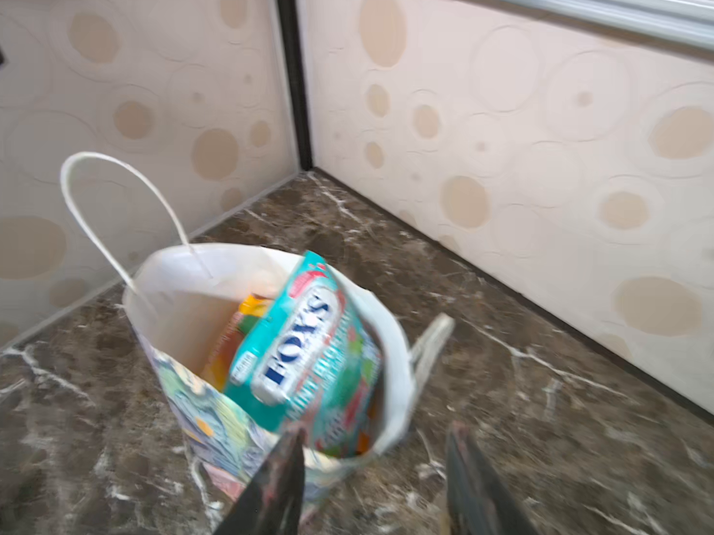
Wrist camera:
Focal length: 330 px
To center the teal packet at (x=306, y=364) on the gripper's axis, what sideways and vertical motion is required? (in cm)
It's 5.4cm to the left and 10.4cm down.

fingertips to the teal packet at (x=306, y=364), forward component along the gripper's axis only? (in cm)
The teal packet at (x=306, y=364) is 13.9cm ahead.

